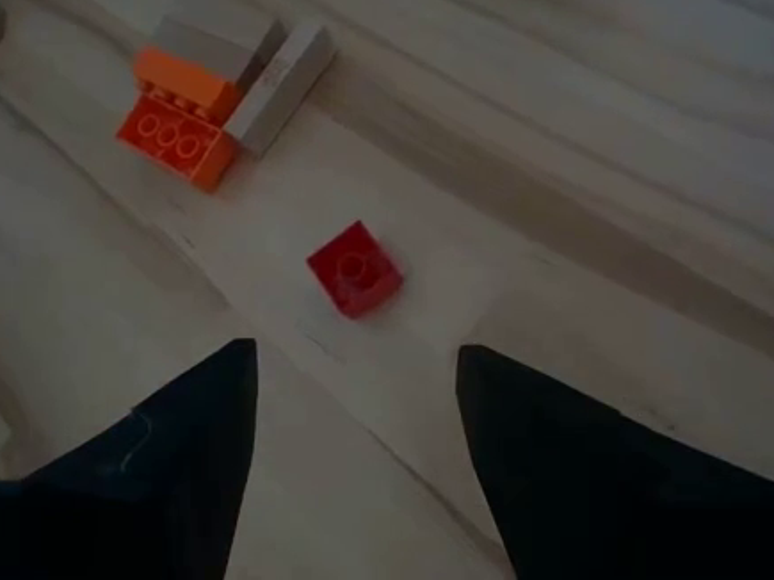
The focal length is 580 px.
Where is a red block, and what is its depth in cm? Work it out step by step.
Position in the image: (358, 274)
Edges: (332, 242), (379, 304)
Size in the image = √((379 - 332)² + (304 - 242)²) = 78 px
Actual size ≈ 3.6 cm
Depth = focal length · actual size / size in the image = 580 · 3.6 / 78 = 26.8 cm
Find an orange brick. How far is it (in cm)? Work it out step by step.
Position in the image: (168, 73)
Edges: (177, 103), (195, 64)
Size in the image = √((195 - 177)² + (103 - 64)²) = 43 px
Actual size ≈ 2.3 cm
Depth = focal length · actual size / size in the image = 580 · 2.3 / 43 = 31.0 cm
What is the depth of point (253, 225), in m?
0.312
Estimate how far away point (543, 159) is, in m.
0.270
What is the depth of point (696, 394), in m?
0.225
